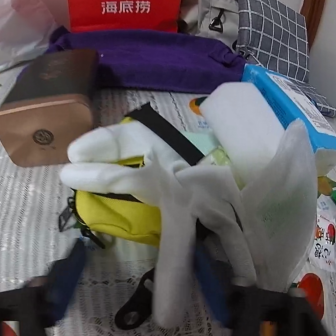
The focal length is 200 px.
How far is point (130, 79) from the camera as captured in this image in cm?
23.0

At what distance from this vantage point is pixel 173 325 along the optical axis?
0.082 meters

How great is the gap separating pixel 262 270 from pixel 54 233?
0.478 feet

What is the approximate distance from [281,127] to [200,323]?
0.135 meters

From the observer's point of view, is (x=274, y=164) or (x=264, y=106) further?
(x=264, y=106)

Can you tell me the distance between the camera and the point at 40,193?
13.6cm

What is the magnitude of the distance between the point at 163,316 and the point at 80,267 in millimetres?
51

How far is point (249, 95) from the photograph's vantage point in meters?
0.128

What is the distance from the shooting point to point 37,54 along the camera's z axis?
0.930ft

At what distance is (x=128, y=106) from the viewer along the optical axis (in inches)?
8.68

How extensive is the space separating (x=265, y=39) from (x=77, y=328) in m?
0.542

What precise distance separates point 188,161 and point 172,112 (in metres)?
0.094

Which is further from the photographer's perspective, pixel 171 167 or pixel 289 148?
pixel 171 167

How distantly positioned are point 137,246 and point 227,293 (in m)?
0.073

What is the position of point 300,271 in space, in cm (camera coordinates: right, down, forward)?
(11.9, 8.3, 13.0)

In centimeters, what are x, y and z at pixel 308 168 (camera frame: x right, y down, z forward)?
(9.4, -0.3, 11.1)

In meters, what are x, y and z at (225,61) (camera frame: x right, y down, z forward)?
(0.114, -0.201, 0.334)

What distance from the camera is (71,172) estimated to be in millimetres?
107

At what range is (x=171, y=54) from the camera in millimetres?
346

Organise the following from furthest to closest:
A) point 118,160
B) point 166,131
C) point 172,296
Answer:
1. point 166,131
2. point 118,160
3. point 172,296

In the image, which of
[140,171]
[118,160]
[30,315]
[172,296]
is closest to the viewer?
[30,315]

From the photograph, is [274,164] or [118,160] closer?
[274,164]

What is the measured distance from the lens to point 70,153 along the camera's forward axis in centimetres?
11.5
